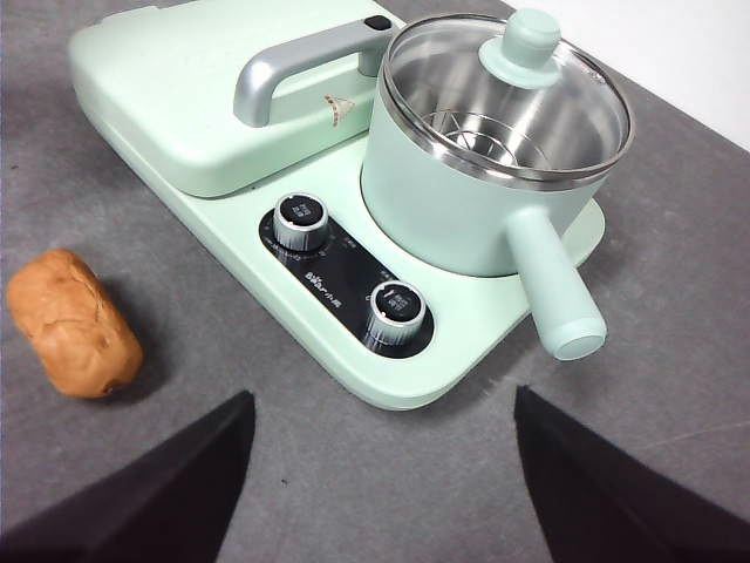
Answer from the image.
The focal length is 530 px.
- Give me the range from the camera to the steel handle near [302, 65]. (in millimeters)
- About 338 mm.
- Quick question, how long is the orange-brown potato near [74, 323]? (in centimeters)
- My estimate is 9.1 cm.
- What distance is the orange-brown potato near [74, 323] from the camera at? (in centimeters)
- 28.6 cm or so.
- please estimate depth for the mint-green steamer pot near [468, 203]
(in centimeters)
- Depth: 29.8 cm.
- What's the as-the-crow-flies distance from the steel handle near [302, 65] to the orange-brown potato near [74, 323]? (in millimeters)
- I get 204 mm.
